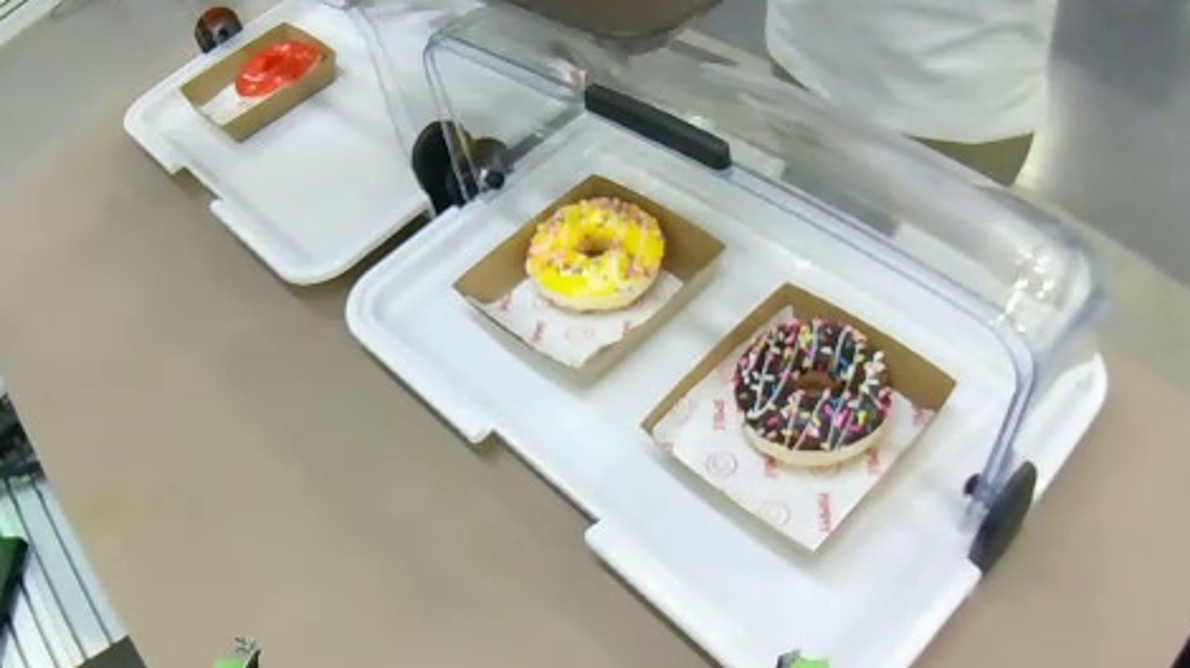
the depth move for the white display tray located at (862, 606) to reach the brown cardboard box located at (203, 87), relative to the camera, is farther
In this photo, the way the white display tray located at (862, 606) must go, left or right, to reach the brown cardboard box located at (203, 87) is left.
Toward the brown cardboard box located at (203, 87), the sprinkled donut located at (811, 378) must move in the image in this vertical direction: up.
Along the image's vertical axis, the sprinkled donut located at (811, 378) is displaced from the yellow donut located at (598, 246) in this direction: down.
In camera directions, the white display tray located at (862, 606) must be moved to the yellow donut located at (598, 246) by 0.118 meters to the left, 0.217 meters up and 0.176 meters forward.
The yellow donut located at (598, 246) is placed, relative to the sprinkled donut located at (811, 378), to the left in this shot.
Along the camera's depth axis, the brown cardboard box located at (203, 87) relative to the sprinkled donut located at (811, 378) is farther.
